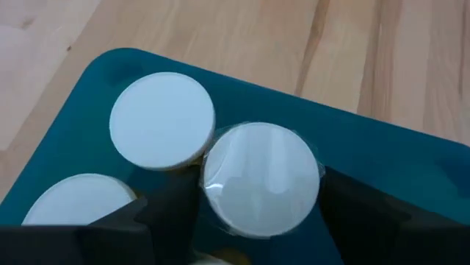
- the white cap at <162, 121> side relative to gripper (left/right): left
